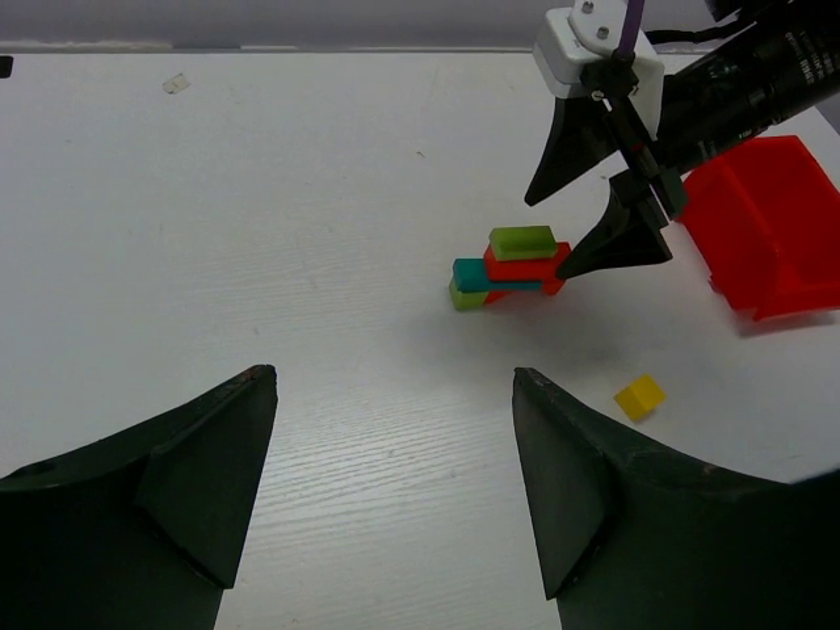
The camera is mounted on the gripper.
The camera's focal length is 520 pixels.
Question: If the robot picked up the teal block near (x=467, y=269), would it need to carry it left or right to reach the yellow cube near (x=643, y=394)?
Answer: right

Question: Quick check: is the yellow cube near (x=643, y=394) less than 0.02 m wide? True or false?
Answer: false

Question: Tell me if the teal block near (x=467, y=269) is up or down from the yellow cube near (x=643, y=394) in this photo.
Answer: up

